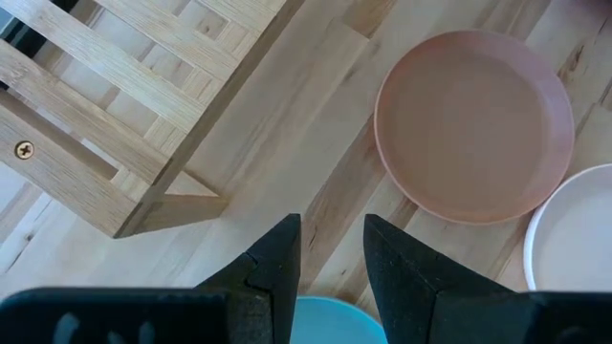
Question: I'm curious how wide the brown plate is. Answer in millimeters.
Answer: 190 millimetres

